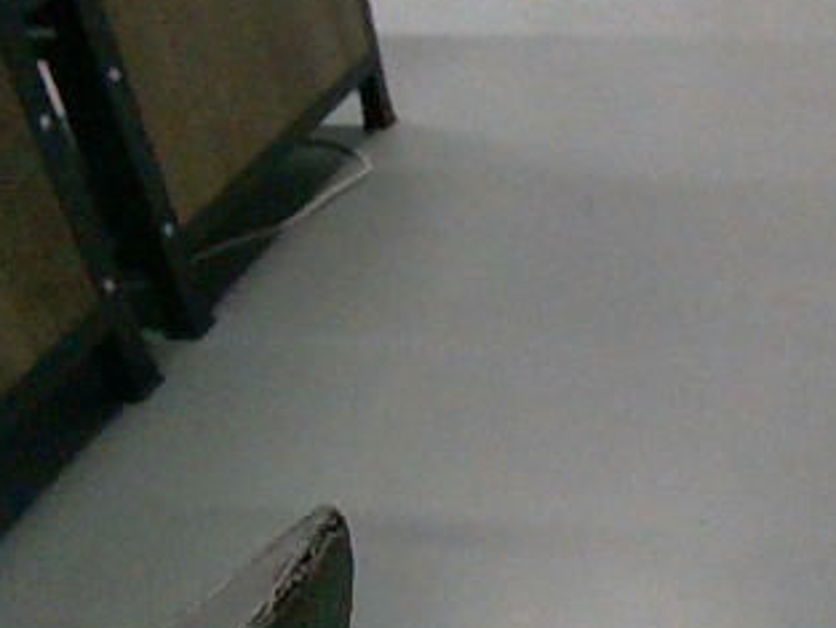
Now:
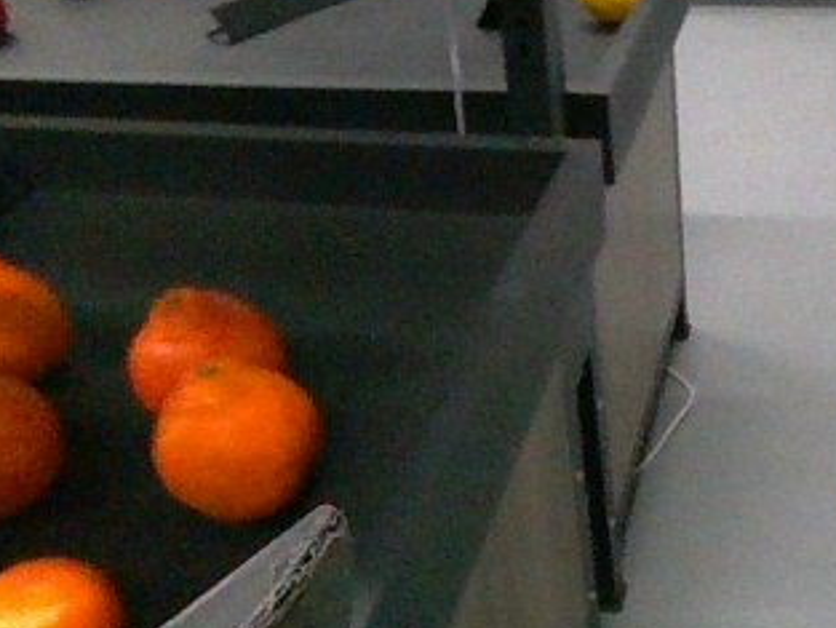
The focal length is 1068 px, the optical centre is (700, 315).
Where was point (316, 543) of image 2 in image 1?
on the gripper
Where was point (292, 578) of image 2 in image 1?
on the gripper
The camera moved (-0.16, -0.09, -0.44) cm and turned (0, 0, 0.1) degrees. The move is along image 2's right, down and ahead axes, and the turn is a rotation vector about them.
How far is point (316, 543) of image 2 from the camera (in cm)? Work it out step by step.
In image 1: it moves with the camera, so can't triangulate
Depth: about 9.2 cm
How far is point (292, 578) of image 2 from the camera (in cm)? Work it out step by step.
In image 1: it moves with the camera, so can't triangulate
Depth: about 8.6 cm
